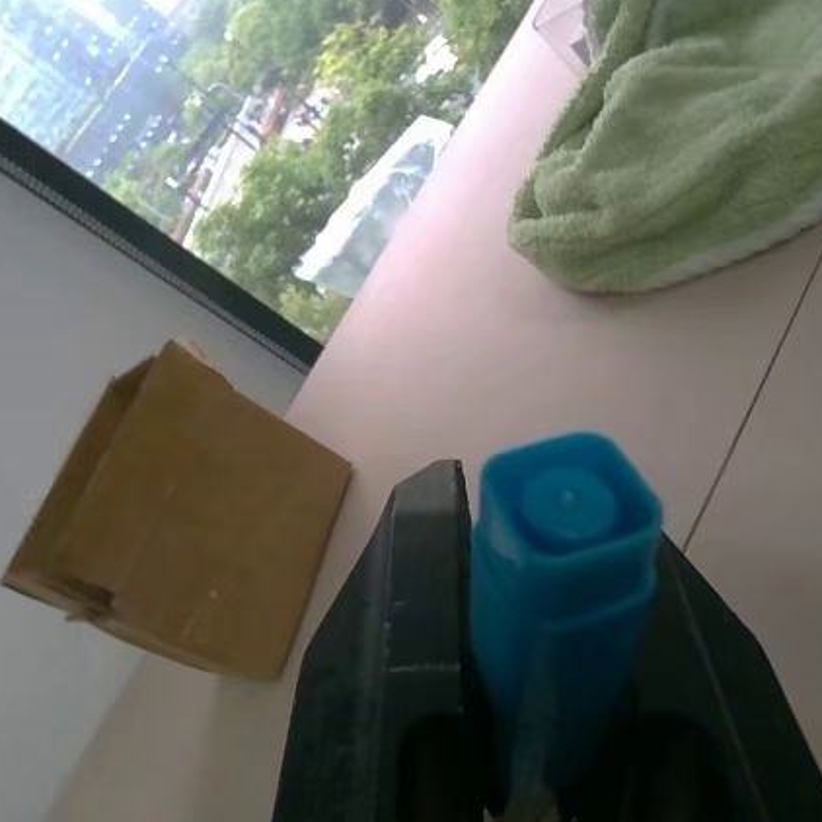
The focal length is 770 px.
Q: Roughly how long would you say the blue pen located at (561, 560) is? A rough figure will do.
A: Roughly 3 cm.
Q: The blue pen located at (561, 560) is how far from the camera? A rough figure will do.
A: Roughly 6 cm.
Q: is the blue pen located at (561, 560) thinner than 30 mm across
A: Yes.
